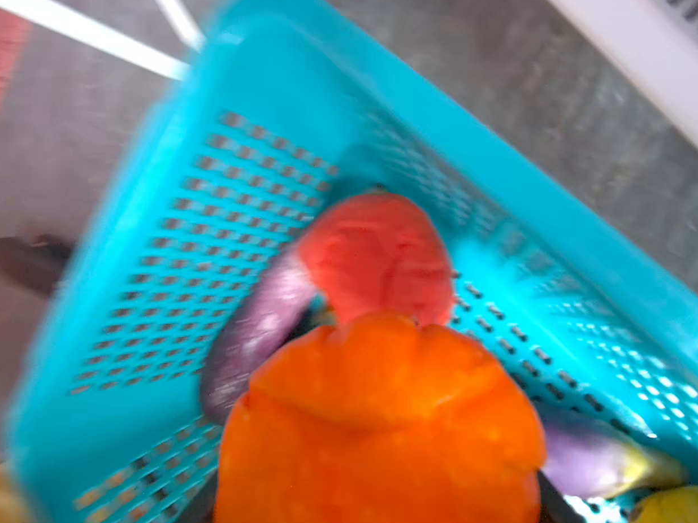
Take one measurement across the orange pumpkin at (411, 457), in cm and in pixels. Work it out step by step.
Physical span ≈ 6.1 cm
Opposite edges: (220, 457), (543, 457)
Span in pixels = 543 - 220 = 323 px
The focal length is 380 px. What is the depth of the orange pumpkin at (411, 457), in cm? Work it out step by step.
Depth = focal length * physical span / span in pixels = 380 * 6.1 / 323 = 7.2 cm
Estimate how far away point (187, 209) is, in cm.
17.2
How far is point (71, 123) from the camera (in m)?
0.326
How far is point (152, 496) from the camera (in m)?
0.214
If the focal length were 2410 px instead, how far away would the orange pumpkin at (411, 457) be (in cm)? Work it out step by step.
Depth = focal length * physical span / span in pixels = 2410 * 6.1 / 323 = 45.5 cm
